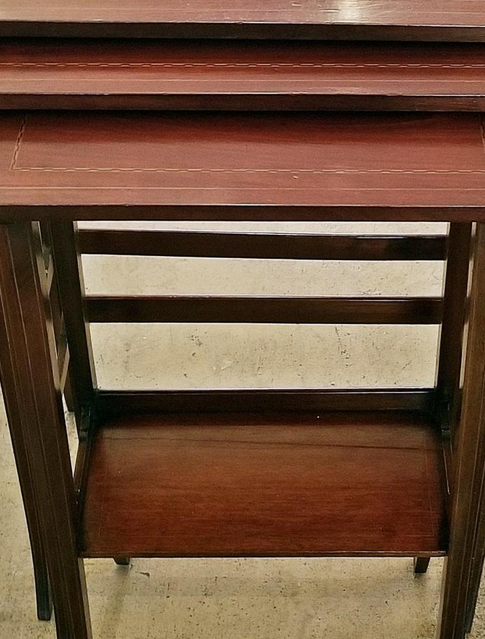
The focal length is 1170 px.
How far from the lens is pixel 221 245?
1.36m

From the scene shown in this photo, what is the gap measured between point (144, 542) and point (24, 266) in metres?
0.38

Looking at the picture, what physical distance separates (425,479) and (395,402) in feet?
0.37

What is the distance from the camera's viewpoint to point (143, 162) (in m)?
0.87

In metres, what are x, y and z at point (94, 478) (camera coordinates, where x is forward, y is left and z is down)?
(1.23, 0.15, 0.17)

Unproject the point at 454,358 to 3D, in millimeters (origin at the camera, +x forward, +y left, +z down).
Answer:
(1299, -235, 43)

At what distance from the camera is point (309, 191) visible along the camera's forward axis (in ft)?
2.77

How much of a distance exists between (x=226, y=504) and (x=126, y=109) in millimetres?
479

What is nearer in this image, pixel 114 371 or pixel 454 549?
pixel 454 549

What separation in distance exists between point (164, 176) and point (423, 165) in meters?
0.19

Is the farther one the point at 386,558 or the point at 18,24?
the point at 386,558

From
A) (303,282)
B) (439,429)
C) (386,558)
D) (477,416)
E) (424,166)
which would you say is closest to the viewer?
(424,166)

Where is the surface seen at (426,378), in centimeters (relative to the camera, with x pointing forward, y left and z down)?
(175, -27, 9)

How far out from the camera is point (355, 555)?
1.19m

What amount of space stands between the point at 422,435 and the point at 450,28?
516 mm

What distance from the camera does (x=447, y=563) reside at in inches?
46.3

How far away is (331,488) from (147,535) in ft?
0.64

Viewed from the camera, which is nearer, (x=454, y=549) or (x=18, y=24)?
(x=18, y=24)

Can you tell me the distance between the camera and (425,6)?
3.00 ft

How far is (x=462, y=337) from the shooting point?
1162mm

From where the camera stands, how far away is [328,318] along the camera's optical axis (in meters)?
1.41

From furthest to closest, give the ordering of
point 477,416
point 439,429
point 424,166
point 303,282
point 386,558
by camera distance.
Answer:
1. point 303,282
2. point 386,558
3. point 439,429
4. point 477,416
5. point 424,166

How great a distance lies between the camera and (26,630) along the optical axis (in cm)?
145
